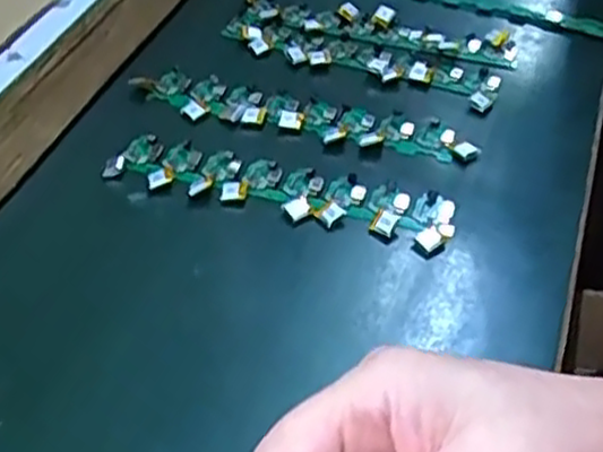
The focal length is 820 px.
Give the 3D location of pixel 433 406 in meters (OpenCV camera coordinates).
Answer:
(0.037, 0.050, 0.227)

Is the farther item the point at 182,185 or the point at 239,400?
the point at 182,185

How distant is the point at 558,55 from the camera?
0.655 m

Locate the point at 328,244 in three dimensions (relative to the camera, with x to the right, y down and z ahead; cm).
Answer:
(1.7, 1.1, 50.1)

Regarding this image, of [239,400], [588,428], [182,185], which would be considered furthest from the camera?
[182,185]

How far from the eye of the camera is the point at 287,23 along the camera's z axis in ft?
2.197

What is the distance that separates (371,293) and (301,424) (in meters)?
0.241

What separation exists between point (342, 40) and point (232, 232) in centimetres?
21.9

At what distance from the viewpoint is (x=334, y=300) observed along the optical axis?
46.9 cm

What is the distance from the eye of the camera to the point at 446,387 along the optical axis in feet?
0.755

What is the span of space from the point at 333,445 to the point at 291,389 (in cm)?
19.6

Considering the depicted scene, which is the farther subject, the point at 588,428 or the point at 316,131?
the point at 316,131

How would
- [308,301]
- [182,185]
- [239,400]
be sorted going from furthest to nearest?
[182,185], [308,301], [239,400]

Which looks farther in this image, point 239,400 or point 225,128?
point 225,128

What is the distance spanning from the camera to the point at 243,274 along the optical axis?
48.2 centimetres

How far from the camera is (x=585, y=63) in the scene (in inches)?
25.53

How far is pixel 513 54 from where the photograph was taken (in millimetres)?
648

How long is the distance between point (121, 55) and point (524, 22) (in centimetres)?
32.1

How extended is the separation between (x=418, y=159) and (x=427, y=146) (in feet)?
0.038

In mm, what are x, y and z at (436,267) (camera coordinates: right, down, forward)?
(79, 24, 484)

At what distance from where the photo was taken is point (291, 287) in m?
0.481

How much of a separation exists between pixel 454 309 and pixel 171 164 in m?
0.212

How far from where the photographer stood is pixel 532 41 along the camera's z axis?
66.4cm
